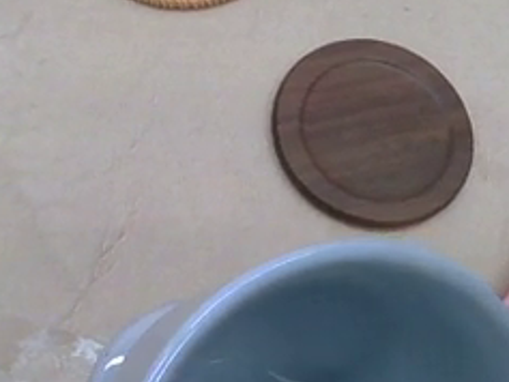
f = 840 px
Is the dark brown coaster seen at <372, 127> too wide to fit in the gripper, which opens to 0.19 m? Return a boolean. false
which direction does the dark brown coaster seen at <372, 127> have to move sideways to be centered in the pic? left
